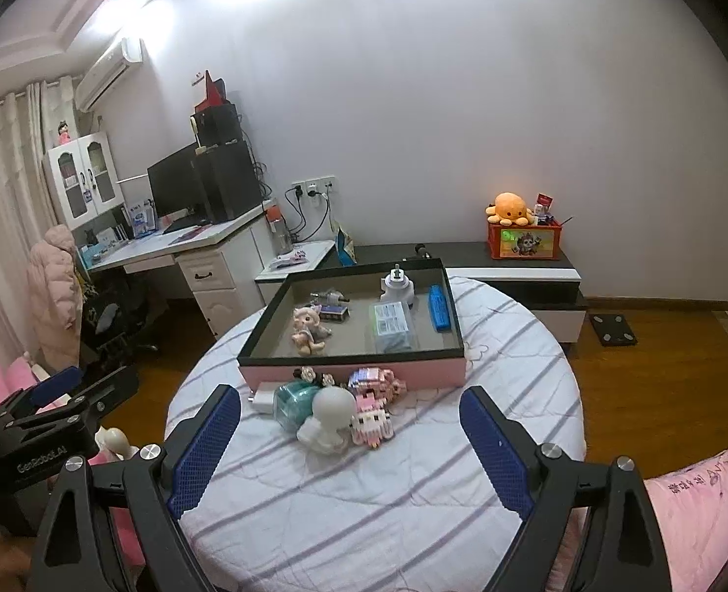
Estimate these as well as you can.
Operator: Could you estimate how far the spot at x=426, y=175 is from the camera?
a. 78.7 cm
b. 132.3 cm
Robot: b. 132.3 cm
Operator: At what distance from the camera does the spot at x=303, y=417 appear?
a. 108.3 cm
b. 57.0 cm
c. 30.0 cm
d. 15.8 cm
Robot: c. 30.0 cm
Operator: Where along the depth axis is the spot at x=303, y=69, counting from the camera?
a. 57.5 cm
b. 114.4 cm
Robot: b. 114.4 cm
Operator: If I'm looking through this camera, how far away is the spot at x=195, y=72?
a. 120.7 cm
b. 42.4 cm
c. 60.1 cm
d. 85.2 cm
Robot: a. 120.7 cm
